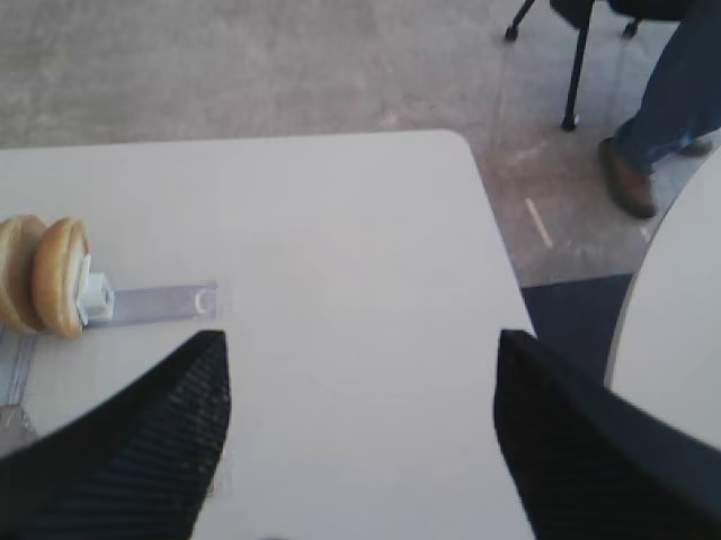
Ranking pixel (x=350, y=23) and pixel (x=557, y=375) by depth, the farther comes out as pixel (x=350, y=23).
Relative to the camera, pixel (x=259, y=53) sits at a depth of 7.1ft.
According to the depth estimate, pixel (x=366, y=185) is 2.0ft from the camera.
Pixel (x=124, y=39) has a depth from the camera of 7.0ft.
